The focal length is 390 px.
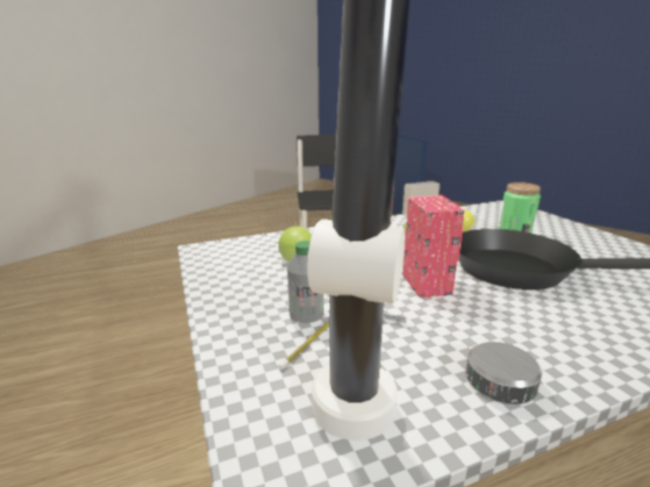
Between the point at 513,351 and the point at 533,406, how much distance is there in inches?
2.64

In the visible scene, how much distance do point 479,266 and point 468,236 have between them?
0.17m

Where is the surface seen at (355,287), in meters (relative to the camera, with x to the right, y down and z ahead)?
(0.028, 0.041, 0.356)

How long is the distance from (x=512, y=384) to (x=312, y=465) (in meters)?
0.24

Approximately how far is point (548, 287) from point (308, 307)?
0.45 m

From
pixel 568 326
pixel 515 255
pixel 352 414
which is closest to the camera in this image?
pixel 352 414

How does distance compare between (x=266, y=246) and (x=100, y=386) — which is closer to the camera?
(x=266, y=246)

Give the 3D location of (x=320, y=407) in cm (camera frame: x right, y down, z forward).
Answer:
(-0.5, 17.7, 41.7)

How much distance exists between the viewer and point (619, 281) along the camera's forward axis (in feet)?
2.46

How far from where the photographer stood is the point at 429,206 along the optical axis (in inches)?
26.19

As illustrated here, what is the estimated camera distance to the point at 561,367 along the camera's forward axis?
1.710 feet

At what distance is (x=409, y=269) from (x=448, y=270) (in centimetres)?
7.5

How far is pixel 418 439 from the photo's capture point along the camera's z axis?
0.41 meters

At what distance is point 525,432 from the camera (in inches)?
16.63

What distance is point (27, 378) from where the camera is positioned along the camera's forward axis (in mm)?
1670

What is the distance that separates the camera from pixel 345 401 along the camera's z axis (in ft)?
1.37

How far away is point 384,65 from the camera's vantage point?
32.3 centimetres

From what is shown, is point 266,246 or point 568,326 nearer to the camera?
point 568,326

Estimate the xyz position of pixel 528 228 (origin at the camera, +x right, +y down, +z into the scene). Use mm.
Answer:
(476, -35, 916)

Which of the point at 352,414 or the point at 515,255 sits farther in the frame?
the point at 515,255

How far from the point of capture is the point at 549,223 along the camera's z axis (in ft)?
3.50

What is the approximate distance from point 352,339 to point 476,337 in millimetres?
285

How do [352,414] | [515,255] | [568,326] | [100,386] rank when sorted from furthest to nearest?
[100,386] > [515,255] > [568,326] > [352,414]
